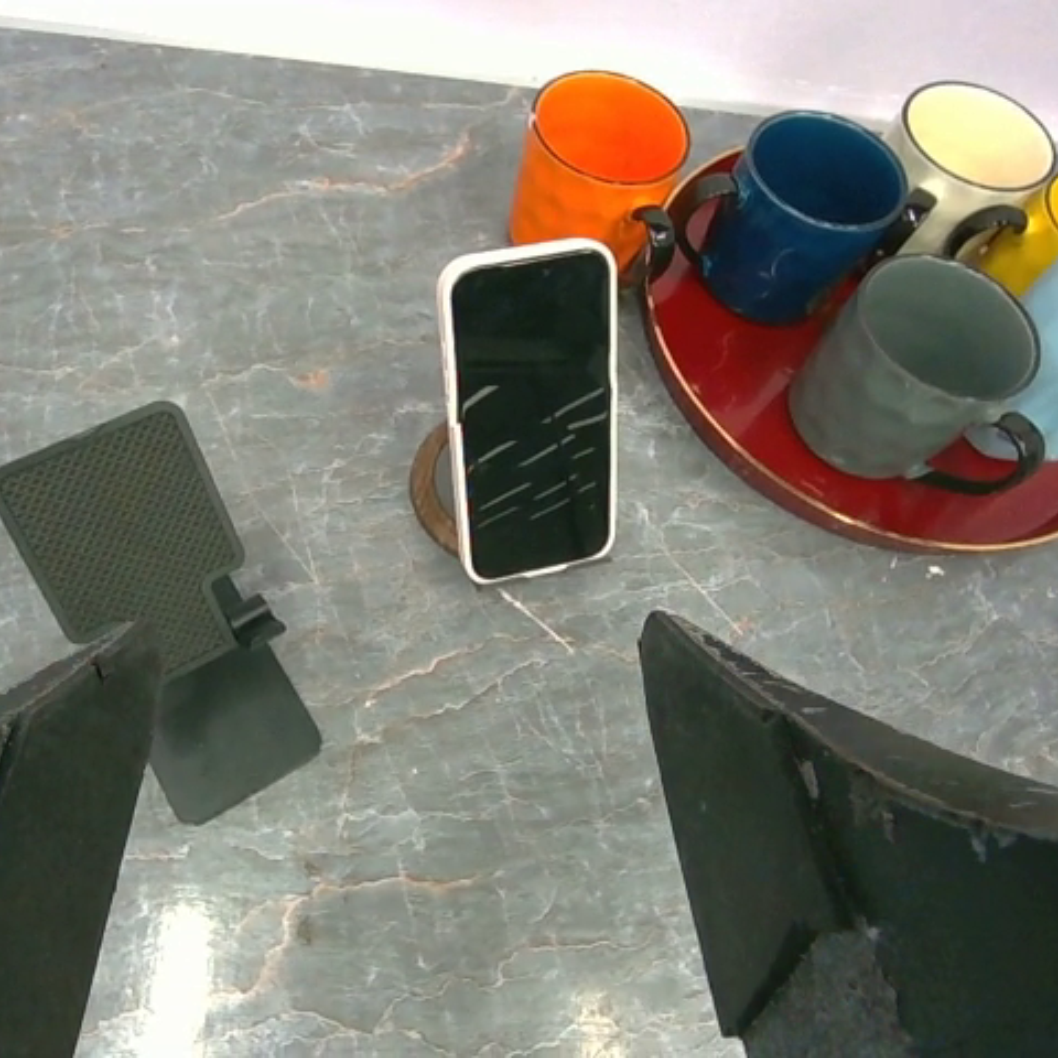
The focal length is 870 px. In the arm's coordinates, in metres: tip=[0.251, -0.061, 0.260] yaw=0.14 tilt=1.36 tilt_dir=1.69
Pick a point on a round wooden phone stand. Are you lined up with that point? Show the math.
Round wooden phone stand: at (430, 474)
Where the gripper would land if it went straight down: (352, 844)
Offset right in the picture ~ 0.036 m
Offset up in the picture ~ 0.181 m
Picture right, in the arm's axes = (cos(yaw), sin(yaw)) = (cos(0.14), sin(0.14)) = (0.990, 0.140)
Picture up, in the arm's axes = (-sin(yaw), cos(yaw)) = (-0.140, 0.990)
Move = offset right * picture right + offset up * picture up = 0.036 * (0.990, 0.140) + 0.181 * (-0.140, 0.990) = (0.010, 0.184) m
New position = tip + move = (0.251, -0.061) + (0.010, 0.184) = (0.261, 0.123) m
Length of the move = sqrt(0.010**2 + 0.184**2) = 0.184 m
Lined up (within 0.02 m)? 0.184 >= 0.02, so no
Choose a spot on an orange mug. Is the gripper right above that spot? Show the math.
Orange mug: at (607, 137)
Where the gripper would land if it went straight down: (352, 844)
Offset right in the picture ~ 0.134 m
Offset up in the picture ~ 0.375 m
Picture right, in the arm's axes = (cos(yaw), sin(yaw)) = (cos(0.14), sin(0.14)) = (0.990, 0.140)
Picture up, in the arm's axes = (-sin(yaw), cos(yaw)) = (-0.140, 0.990)
Move = offset right * picture right + offset up * picture up = 0.134 * (0.990, 0.140) + 0.375 * (-0.140, 0.990) = (0.080, 0.390) m
New position = tip + move = (0.251, -0.061) + (0.080, 0.390) = (0.331, 0.329) m
Length of the move = sqrt(0.080**2 + 0.390**2) = 0.398 m
Lined up (within 0.02 m)? 0.398 >= 0.02, so no
